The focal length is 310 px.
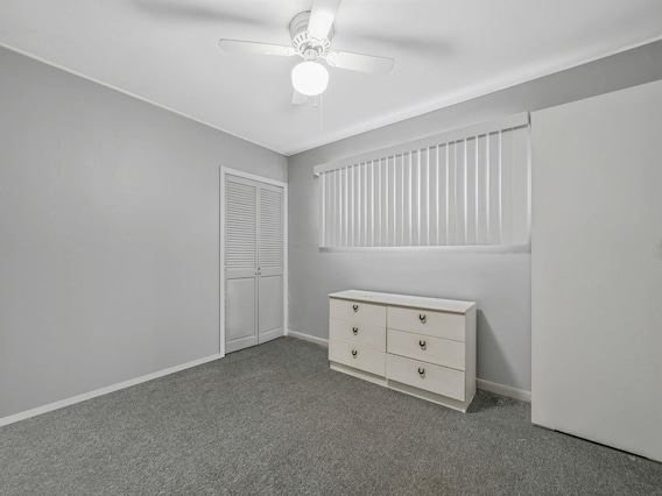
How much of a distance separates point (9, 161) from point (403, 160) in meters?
3.09

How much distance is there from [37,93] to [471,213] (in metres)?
3.41

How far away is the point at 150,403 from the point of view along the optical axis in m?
2.30

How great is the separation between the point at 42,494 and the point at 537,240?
3070 mm

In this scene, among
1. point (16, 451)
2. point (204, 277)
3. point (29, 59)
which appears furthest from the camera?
point (204, 277)

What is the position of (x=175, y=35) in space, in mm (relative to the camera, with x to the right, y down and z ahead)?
(-977, -1332, 1898)

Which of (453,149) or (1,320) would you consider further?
(453,149)

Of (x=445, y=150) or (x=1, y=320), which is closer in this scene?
(x=1, y=320)

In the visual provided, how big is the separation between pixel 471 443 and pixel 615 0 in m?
2.62

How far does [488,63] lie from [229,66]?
1.89 m

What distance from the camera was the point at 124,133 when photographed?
2.55 metres

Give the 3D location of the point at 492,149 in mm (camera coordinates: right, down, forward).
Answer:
(1316, -806, 2604)

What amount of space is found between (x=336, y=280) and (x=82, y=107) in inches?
111

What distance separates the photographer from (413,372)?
99.3 inches

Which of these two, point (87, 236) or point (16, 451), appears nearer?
point (16, 451)

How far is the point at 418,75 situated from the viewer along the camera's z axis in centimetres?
244

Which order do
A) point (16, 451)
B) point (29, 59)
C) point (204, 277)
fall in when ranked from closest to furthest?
1. point (16, 451)
2. point (29, 59)
3. point (204, 277)

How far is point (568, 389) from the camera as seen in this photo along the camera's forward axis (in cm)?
199

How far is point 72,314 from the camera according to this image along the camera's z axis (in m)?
2.24

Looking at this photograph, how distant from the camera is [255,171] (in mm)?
3752

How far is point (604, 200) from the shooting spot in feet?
6.22

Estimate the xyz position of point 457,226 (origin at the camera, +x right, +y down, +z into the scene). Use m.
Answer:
(1.11, -0.19, 2.79)

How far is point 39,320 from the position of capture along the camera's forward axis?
2.08 metres
